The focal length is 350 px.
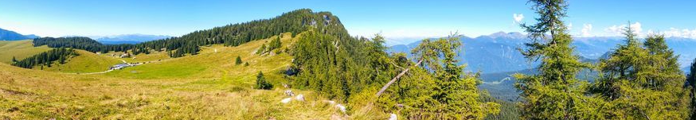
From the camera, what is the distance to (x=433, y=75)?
23001 millimetres

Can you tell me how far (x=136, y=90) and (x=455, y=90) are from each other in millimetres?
20708

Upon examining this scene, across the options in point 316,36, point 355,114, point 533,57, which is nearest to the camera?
point 355,114

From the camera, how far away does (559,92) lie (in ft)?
46.6

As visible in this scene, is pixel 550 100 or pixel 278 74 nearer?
pixel 550 100

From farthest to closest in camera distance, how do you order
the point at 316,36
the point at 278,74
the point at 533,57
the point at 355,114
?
the point at 278,74
the point at 316,36
the point at 533,57
the point at 355,114

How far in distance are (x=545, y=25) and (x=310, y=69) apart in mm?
46075

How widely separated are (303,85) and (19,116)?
48837 mm

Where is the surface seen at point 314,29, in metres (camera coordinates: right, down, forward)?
(-5.35, -5.61, 64.55)

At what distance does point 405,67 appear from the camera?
98.0ft

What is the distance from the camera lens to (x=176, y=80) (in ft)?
247

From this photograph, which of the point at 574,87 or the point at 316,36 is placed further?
the point at 316,36

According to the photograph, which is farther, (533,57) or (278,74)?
(278,74)

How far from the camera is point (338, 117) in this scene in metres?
13.4

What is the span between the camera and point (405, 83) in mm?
26463

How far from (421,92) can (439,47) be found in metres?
3.41

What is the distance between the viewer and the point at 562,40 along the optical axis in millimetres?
14815

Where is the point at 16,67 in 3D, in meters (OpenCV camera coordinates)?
(-55.78, 1.32, 70.22)

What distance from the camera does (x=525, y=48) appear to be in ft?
58.1

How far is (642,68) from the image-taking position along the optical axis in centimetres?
1546

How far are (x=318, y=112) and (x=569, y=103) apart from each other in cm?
1147

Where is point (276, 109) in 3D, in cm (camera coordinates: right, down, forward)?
(-273, 200, 1479)

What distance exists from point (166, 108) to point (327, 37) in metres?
47.6
